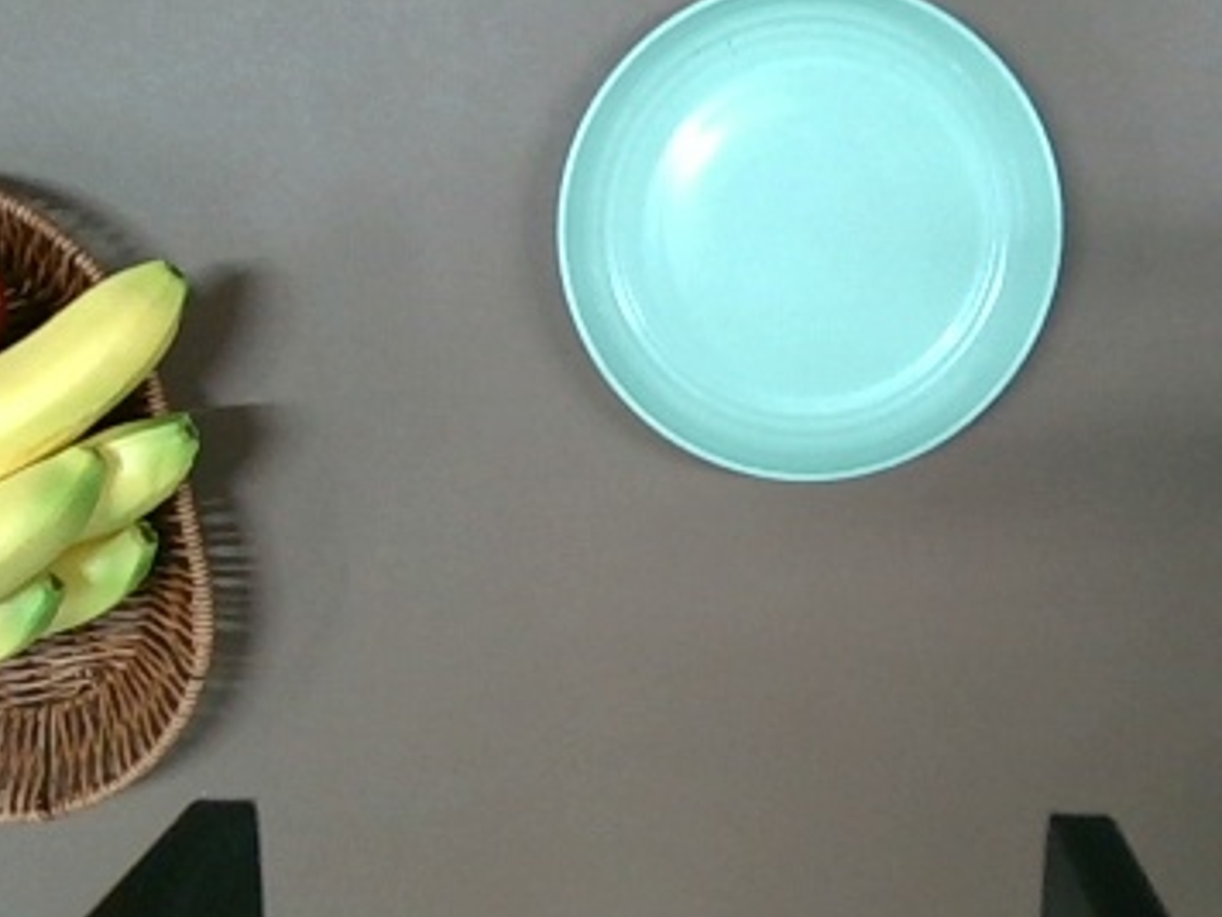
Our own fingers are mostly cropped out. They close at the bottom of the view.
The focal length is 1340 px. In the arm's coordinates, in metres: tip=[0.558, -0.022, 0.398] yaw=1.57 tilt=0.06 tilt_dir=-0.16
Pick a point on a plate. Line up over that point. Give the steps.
Plate: pixel (808, 190)
Where the gripper would land: (723, 395)
Offset right in the image ≈ 0.036 m
Offset up in the image ≈ 0.083 m
Image right, in the arm's axes = (cos(yaw), sin(yaw)) = (cos(1.57), sin(1.57)) = (0.001, 1.000)
Image up, in the arm's axes = (-sin(yaw), cos(yaw)) = (-1.000, 0.001)
Move = offset right · image right + offset up · image up = 0.036 · (0.001, 1.000) + 0.083 · (-1.000, 0.001) = (-0.083, 0.036) m
Goal = tip + move = (0.558, -0.022) + (-0.083, 0.036) = (0.475, 0.014) m
Distance to move = √((-0.083)² + 0.036²) = 0.090 m
Lined up already (within 0.02 m)? 0.090 ≥ 0.02, so no
